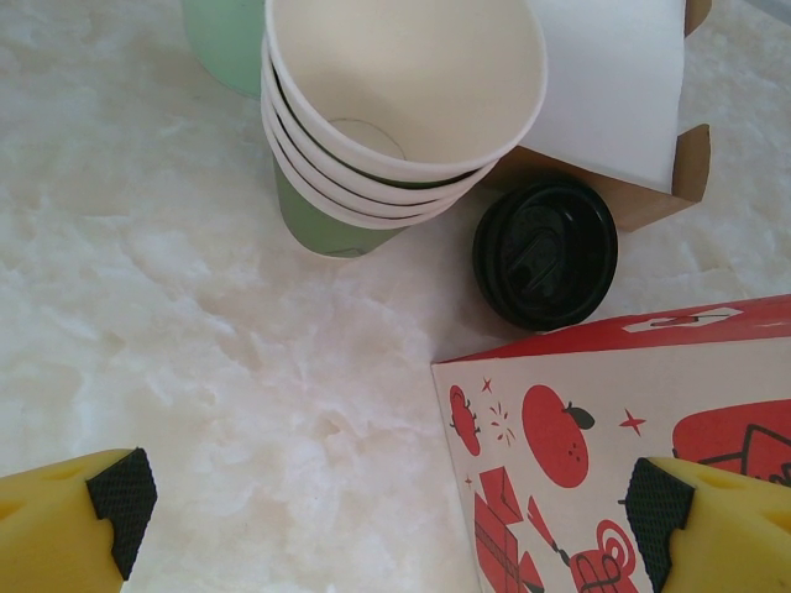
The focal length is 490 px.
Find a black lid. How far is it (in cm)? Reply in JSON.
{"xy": [545, 252], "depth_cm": 29.9}
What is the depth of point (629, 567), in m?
0.154
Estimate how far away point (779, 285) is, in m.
0.377
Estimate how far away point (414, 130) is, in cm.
23.2
